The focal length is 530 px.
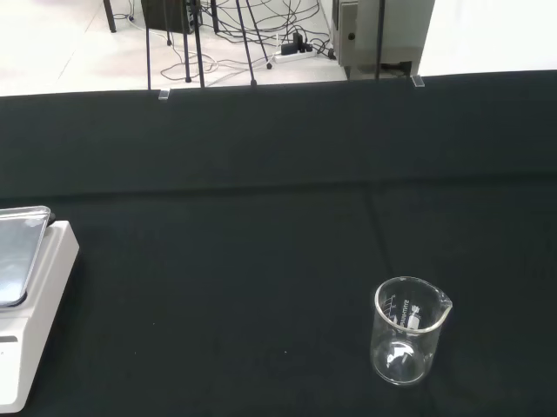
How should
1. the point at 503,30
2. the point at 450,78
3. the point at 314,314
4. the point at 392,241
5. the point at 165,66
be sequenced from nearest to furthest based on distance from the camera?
the point at 314,314
the point at 392,241
the point at 450,78
the point at 503,30
the point at 165,66

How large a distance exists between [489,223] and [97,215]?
21.56 inches

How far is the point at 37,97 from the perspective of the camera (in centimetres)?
102.1

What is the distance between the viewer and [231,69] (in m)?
2.685

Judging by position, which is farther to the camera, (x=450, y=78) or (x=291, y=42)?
(x=291, y=42)

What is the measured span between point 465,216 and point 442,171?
107 mm

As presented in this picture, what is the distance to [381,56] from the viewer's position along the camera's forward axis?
7.908 ft

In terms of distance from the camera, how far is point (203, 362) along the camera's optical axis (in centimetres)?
57.4

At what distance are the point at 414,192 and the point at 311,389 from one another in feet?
1.190

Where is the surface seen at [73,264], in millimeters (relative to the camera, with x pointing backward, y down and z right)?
(-689, 71, -267)

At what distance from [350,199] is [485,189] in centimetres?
20.1

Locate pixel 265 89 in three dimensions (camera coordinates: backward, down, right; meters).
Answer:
(-1.040, -0.236, -0.030)

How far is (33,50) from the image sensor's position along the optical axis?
9.353ft

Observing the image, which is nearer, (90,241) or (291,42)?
(90,241)

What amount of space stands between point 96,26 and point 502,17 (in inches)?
89.48

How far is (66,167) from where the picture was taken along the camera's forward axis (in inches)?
33.52

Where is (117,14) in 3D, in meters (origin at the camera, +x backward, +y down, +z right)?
(-3.213, -1.172, -0.981)

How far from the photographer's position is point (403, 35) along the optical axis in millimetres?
2335

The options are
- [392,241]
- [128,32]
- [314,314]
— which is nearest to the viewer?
[314,314]

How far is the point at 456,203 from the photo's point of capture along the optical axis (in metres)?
0.769

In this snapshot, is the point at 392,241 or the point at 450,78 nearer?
the point at 392,241

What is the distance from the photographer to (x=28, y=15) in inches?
127.52

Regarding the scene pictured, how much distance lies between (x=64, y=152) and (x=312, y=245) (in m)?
0.459
